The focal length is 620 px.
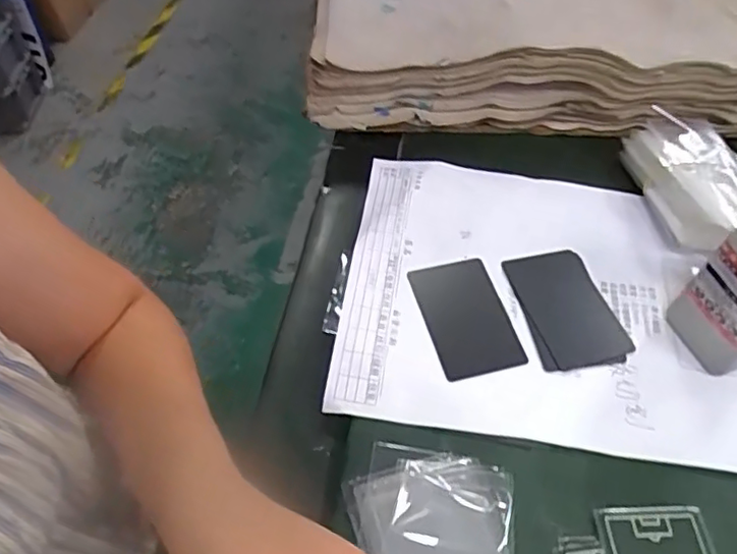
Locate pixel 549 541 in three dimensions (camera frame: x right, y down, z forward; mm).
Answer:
(93, 136, 318)

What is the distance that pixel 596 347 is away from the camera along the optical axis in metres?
0.39

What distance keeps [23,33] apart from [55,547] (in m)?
1.64

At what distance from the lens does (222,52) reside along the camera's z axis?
1889mm

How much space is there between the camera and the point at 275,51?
5.963 ft

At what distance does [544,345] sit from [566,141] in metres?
0.21

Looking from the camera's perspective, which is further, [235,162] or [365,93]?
[235,162]

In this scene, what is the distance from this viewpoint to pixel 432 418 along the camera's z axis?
0.36 meters

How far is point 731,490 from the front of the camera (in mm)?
336

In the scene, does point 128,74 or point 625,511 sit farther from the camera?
point 128,74

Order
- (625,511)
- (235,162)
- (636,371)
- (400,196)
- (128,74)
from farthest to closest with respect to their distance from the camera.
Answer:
(128,74) → (235,162) → (400,196) → (636,371) → (625,511)

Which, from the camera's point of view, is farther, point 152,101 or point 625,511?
point 152,101

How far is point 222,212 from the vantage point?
151.9cm

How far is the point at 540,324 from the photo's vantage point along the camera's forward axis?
1.312 feet

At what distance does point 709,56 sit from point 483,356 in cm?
29.4

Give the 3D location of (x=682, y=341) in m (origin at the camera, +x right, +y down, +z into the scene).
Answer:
(0.199, 0.041, 0.393)

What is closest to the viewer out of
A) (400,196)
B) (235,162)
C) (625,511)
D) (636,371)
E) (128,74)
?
(625,511)

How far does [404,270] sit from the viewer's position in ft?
1.39

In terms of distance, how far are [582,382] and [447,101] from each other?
0.24m

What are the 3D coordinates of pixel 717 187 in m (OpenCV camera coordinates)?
(0.242, -0.062, 0.429)

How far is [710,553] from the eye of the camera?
316 mm

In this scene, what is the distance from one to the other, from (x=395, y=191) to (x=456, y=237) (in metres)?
0.06

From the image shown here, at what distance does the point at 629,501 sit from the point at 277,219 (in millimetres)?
1279
